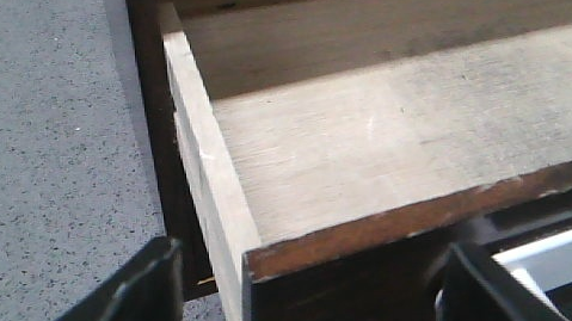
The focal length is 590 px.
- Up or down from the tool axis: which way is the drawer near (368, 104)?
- down
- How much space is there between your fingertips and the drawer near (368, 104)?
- 18.6 cm
